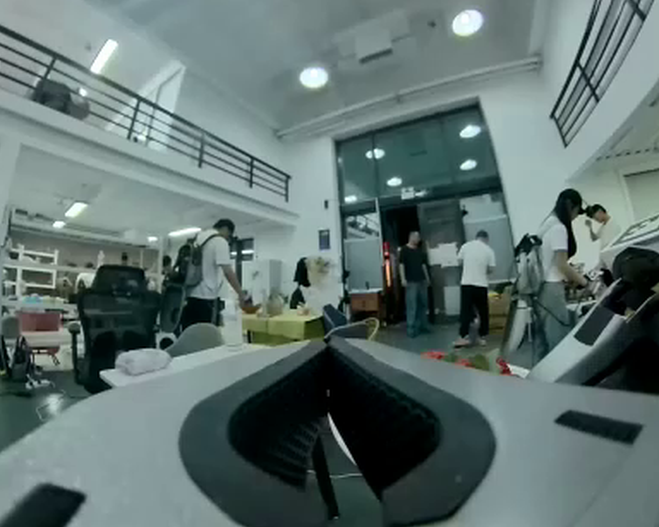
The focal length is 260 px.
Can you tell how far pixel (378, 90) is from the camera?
Its depth is about 17.6 feet.
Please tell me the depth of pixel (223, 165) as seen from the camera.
15.4 feet or so.
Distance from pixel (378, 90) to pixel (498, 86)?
Roughly 9.3 feet.
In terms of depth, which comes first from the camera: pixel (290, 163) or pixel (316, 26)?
Pixel (316, 26) is the nearer one.
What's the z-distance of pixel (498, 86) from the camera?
Around 14.4 feet.
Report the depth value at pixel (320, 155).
Its depth is about 20.9 feet.
